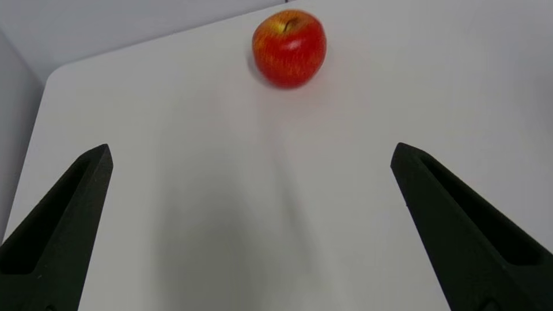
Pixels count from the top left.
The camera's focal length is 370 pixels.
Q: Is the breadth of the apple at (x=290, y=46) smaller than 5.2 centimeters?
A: No
